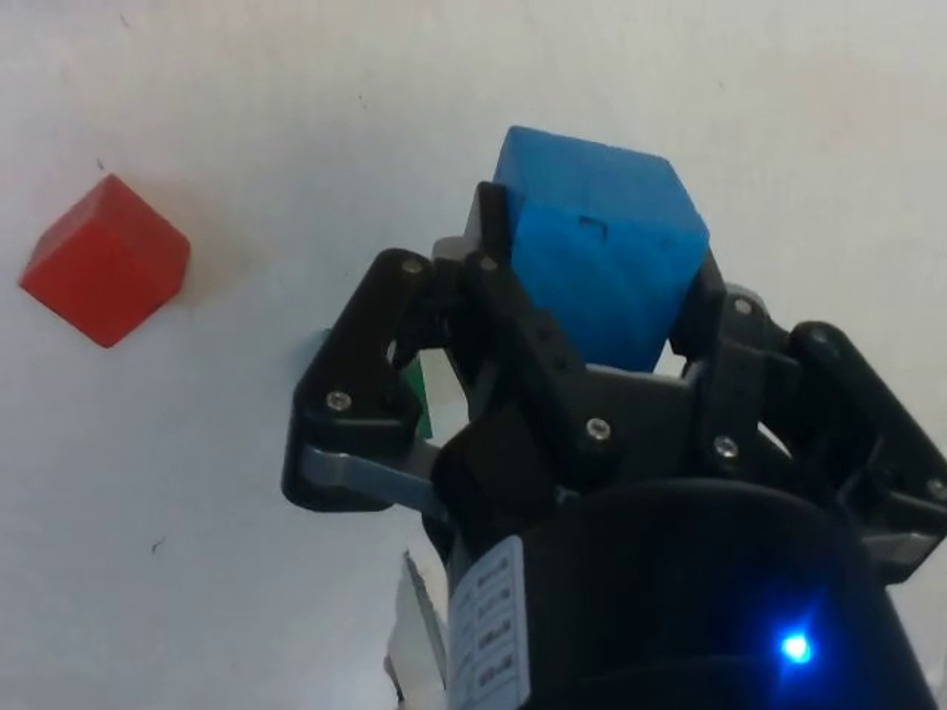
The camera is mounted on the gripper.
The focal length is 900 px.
**For a two-finger grasp, how wide is the red cube? Reply in plain English.**
For the red cube, the width is 0.064 meters.

**The red cube is how far from the camera? Reply in plain English.**
The depth of the red cube is 0.396 meters.

